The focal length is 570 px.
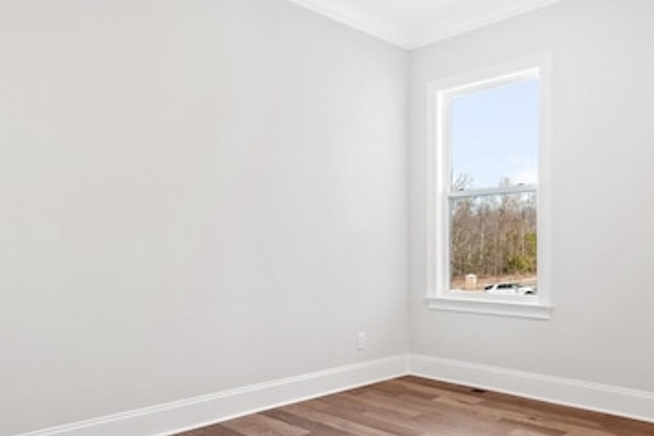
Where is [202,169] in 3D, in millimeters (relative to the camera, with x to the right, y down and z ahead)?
(-723, -276, 3300)

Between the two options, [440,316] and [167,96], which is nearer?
[167,96]

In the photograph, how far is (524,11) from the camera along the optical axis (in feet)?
13.3

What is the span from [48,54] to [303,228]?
186 centimetres

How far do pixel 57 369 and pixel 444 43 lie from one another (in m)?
3.56

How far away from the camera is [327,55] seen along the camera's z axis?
412 cm

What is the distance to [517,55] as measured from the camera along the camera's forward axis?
13.4 ft

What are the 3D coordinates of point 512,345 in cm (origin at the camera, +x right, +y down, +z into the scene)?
(130, 90, 401)

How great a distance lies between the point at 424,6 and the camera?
4.24 m

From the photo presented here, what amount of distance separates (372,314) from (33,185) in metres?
2.61

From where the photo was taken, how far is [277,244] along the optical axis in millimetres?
3718

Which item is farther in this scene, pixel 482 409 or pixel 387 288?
pixel 387 288

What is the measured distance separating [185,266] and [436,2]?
258cm

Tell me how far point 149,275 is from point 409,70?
111 inches

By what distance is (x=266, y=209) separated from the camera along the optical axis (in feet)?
12.0

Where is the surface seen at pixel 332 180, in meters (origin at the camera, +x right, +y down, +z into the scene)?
(0.04, -0.26, 4.13)

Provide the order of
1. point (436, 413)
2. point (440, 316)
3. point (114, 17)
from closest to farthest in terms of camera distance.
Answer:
point (114, 17)
point (436, 413)
point (440, 316)

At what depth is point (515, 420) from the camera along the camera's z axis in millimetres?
3374

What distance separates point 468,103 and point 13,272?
133 inches

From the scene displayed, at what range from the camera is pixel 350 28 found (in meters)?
4.30

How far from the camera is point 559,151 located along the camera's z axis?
385cm

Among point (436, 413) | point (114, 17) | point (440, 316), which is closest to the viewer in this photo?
point (114, 17)
